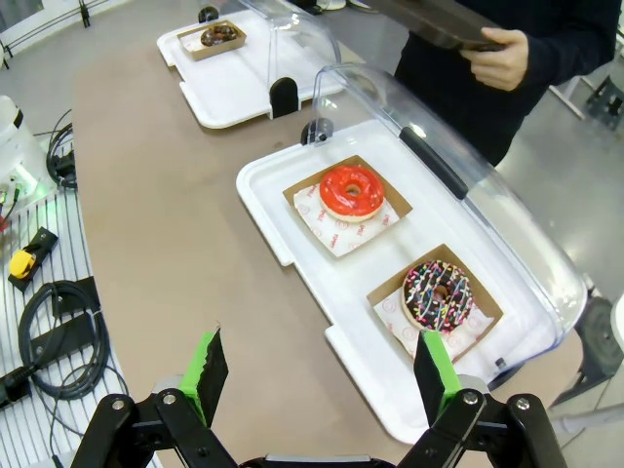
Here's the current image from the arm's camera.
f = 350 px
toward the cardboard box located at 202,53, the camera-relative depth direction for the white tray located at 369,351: farther
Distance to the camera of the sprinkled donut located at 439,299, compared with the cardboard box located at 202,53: closer.
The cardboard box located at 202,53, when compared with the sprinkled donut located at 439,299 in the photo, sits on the left.
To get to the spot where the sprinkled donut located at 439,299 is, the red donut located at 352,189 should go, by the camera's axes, 10 cm right, 15 cm down and 8 cm back.
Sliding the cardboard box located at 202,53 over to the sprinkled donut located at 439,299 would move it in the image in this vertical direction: down.
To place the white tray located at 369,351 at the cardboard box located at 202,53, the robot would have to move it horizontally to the left in the image.
